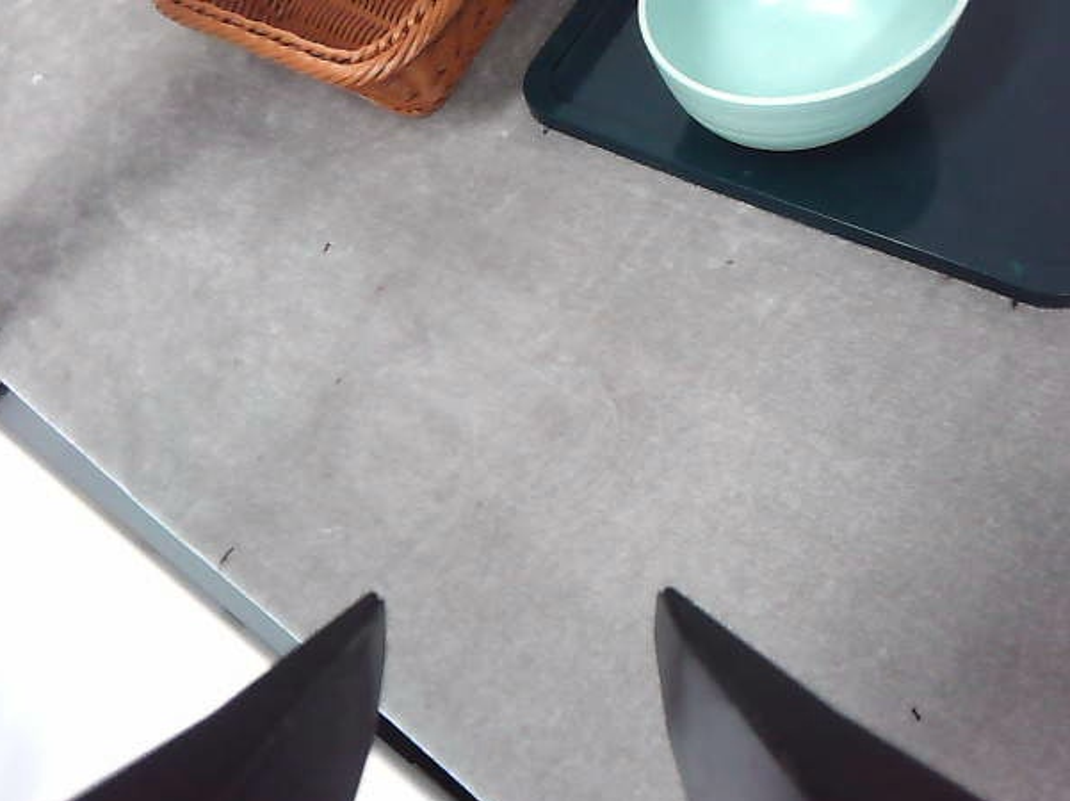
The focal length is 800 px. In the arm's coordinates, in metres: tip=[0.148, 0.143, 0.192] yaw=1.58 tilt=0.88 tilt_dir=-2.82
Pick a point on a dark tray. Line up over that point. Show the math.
Dark tray: pixel (955, 186)
Spot straight below the gripper: (696, 727)
Error right in the picture ≈ 0.118 m
Error up in the picture ≈ 0.191 m
Picture right, in the arm's axes = (cos(yaw), sin(yaw)) = (cos(1.58), sin(1.58)) = (-0.009, 1.000)
Picture up, in the arm's axes = (-sin(yaw), cos(yaw)) = (-1.000, -0.009)
Move = error right × picture right + error up × picture up = 0.118 × (-0.009, 1.000) + 0.191 × (-1.000, -0.009) = (-0.192, 0.116) m
Target = tip + move = (0.148, 0.143) + (-0.192, 0.116) = (-0.044, 0.259) m
Length of the move = √((-0.192)² + 0.116²) = 0.224 m
Already lined up (within 0.02 m)? 0.224 ≥ 0.02, so no
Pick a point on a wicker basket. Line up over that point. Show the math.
Wicker basket: pixel (397, 52)
Spot straight below the gripper: (696, 727)
Error right in the picture ≈ -0.092 m
Error up in the picture ≈ 0.271 m
Picture right, in the arm's axes = (cos(yaw), sin(yaw)) = (cos(1.58), sin(1.58)) = (-0.009, 1.000)
Picture up, in the arm's axes = (-sin(yaw), cos(yaw)) = (-1.000, -0.009)
Move = error right × picture right + error up × picture up = -0.092 × (-0.009, 1.000) + 0.271 × (-1.000, -0.009) = (-0.270, -0.094) m
Target = tip + move = (0.148, 0.143) + (-0.270, -0.094) = (-0.122, 0.049) m
Length of the move = √((-0.270)² + (-0.094)²) = 0.286 m
Already lined up (within 0.02 m)? 0.286 ≥ 0.02, so no
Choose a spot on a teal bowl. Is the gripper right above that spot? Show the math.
Teal bowl: pixel (780, 75)
Spot straight below the gripper: (696, 727)
Error right in the picture ≈ 0.062 m
Error up in the picture ≈ 0.260 m
Picture right, in the arm's axes = (cos(yaw), sin(yaw)) = (cos(1.58), sin(1.58)) = (-0.009, 1.000)
Picture up, in the arm's axes = (-sin(yaw), cos(yaw)) = (-1.000, -0.009)
Move = error right × picture right + error up × picture up = 0.062 × (-0.009, 1.000) + 0.260 × (-1.000, -0.009) = (-0.261, 0.060) m
Target = tip + move = (0.148, 0.143) + (-0.261, 0.060) = (-0.113, 0.203) m
Length of the move = √((-0.261)² + 0.060²) = 0.268 m
Lined up (within 0.02 m)? 0.268 ≥ 0.02, so no
